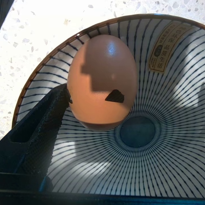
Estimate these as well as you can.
> In three-dimensional space, how far apart are the egg at pixel column 102, row 82 and point column 157, row 39, in centimeters? A rough figure will do.
6 cm
> In three-dimensional space, how far apart are point column 27, row 32 and point column 64, row 154, in centimeters? A rough figure will do.
10 cm
> In three-dimensional space, how far apart are point column 192, row 117 and point column 141, row 187, in centimeters? A rough figure will do.
8 cm
> What's the camera depth reading for the egg at pixel column 102, row 82, in centimeters? A rough figure will do.
10 cm
> Work out how far point column 78, row 68 is from the camera's viewpoint. In centimeters, please. A rough figure will do.
10 cm
> Is it point column 64, row 154 or point column 93, row 97 that's farther from the camera?
point column 64, row 154
